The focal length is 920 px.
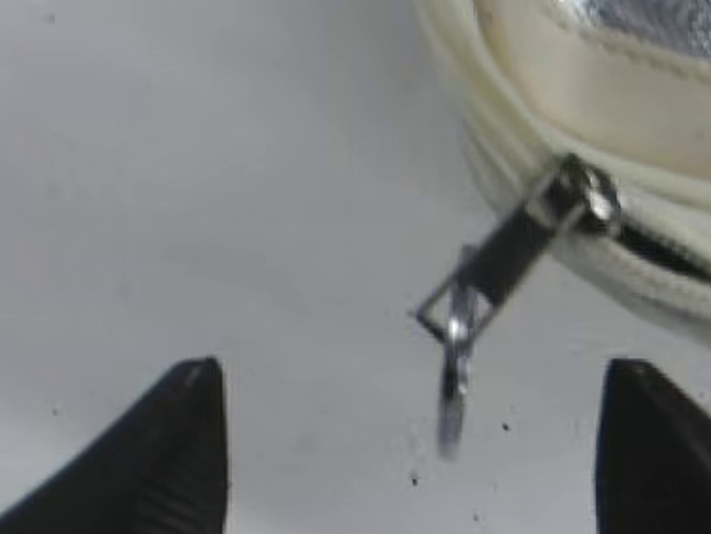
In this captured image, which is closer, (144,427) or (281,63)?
(144,427)

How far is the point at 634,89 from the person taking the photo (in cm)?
11.4

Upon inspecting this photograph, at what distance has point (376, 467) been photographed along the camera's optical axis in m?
0.259

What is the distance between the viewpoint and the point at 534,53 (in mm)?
117

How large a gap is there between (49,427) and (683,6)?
0.220 m

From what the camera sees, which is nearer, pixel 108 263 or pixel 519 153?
pixel 519 153

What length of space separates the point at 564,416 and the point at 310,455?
0.070m

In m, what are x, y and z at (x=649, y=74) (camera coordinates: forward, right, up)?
(0.114, 0.037, 0.024)

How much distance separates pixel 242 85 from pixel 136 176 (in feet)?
0.134

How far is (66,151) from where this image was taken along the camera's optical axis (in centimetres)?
27.7

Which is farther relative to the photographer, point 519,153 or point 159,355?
point 159,355

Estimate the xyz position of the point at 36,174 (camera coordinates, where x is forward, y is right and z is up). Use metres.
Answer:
(0.279, -0.095, 0.028)

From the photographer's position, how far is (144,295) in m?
0.272

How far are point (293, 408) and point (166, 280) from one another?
0.052 m

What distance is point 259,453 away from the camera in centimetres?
26.4

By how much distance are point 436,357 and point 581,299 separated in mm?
42

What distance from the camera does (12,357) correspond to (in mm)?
278

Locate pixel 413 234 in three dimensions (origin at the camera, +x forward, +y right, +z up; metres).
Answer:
(0.259, 0.016, 0.009)

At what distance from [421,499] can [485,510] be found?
17 mm

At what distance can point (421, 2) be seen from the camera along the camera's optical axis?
120 mm

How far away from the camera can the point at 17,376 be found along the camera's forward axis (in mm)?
277
